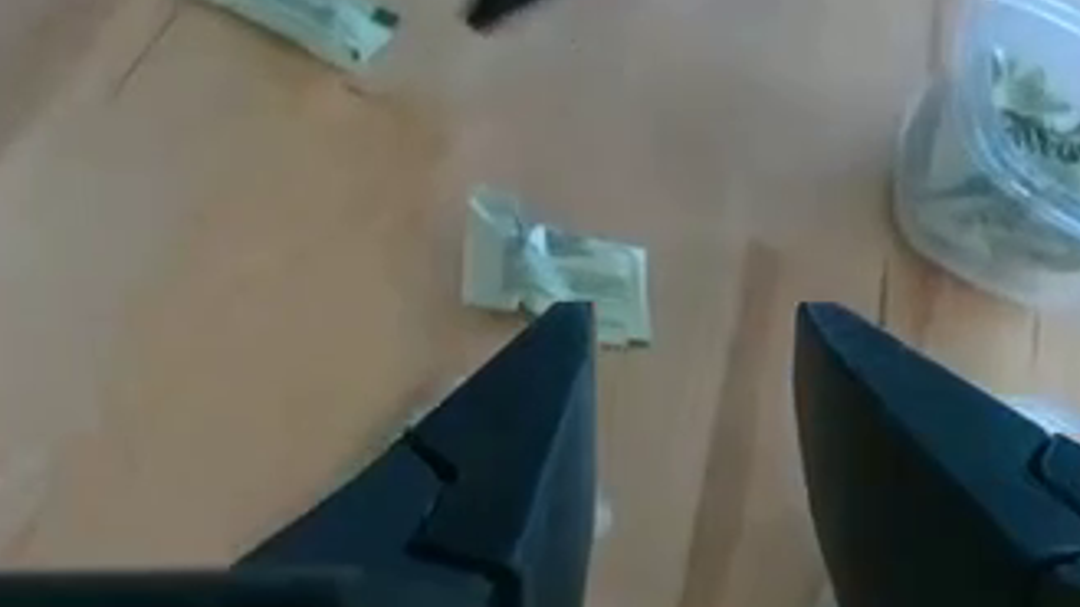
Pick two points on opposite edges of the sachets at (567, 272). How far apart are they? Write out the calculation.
Physical size ≈ 5.0 cm
Endpoints: (465, 243), (648, 296)
Size in pixels = √((648 − 465)² + (296 − 243)²) = 191 px
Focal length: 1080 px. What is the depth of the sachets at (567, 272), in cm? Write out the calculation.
Depth = focal length × physical size / size in pixels = 1080 × 5.0 / 191 = 28.3 cm
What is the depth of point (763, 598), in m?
0.25
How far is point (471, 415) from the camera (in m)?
0.08
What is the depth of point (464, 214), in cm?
27.5
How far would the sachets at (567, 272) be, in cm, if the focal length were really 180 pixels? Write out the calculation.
Depth = focal length × physical size / size in pixels = 180 × 5.0 / 191 = 4.7 cm
